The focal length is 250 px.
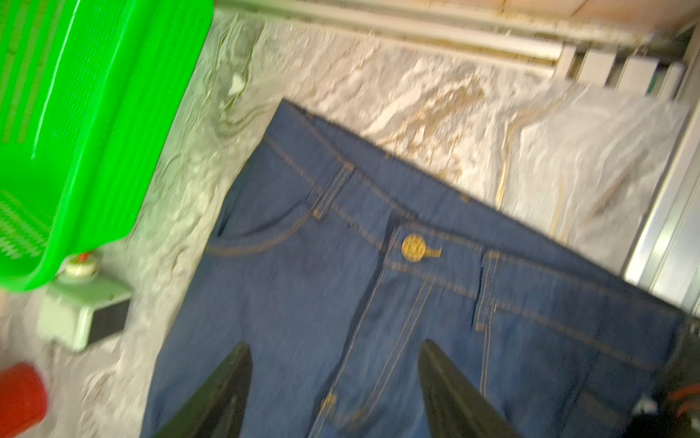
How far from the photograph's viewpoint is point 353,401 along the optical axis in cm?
24.3

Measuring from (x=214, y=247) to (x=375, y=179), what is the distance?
0.202 metres

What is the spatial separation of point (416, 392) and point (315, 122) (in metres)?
0.266

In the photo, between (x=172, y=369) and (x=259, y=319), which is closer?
(x=259, y=319)

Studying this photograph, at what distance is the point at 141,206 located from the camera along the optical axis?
32.0 centimetres

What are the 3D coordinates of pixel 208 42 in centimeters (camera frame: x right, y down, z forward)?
(-15.1, -19.1, 28.9)

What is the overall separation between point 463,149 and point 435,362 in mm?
193

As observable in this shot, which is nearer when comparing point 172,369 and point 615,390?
point 615,390

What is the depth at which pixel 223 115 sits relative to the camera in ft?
0.939

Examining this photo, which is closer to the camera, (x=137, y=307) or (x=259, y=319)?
(x=259, y=319)

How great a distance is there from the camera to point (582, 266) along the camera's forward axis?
0.663 feet

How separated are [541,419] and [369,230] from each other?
0.211 metres

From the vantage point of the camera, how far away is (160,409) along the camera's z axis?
1.041 ft

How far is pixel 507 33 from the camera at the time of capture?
216 millimetres

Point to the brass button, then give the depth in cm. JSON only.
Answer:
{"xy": [412, 247], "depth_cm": 23.2}

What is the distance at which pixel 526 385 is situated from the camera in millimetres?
212

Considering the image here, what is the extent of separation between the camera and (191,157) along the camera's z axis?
0.299m

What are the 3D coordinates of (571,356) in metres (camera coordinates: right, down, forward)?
(0.195, 0.109, 0.204)
